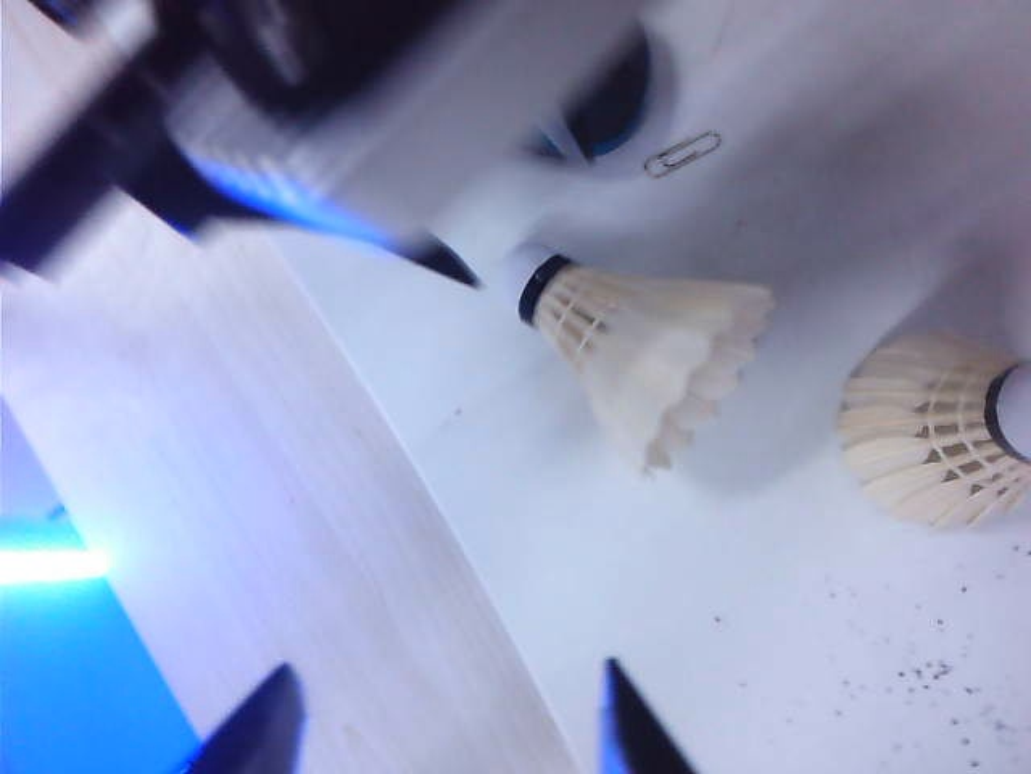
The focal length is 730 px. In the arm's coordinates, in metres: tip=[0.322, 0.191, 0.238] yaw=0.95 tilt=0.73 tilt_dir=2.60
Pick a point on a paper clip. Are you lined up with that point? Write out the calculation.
Paper clip: at (683, 153)
Going straight down, the gripper lands at: (535, 574)
Error right in the picture ≈ 0.052 m
Error up in the picture ≈ 0.149 m
Picture right, in the arm's axes = (cos(yaw), sin(yaw)) = (cos(0.95), sin(0.95)) = (0.582, 0.813)
Picture up, in the arm's axes = (-sin(yaw), cos(yaw)) = (-0.813, 0.582)
Move = error right · picture right + error up · picture up = 0.052 · (0.582, 0.813) + 0.149 · (-0.813, 0.582) = (-0.091, 0.129) m
Goal = tip + move = (0.322, 0.191) + (-0.091, 0.129) = (0.231, 0.320) m
Length of the move = √((-0.091)² + 0.129²) = 0.158 m
Lined up (within 0.02 m)? 0.158 ≥ 0.02, so no
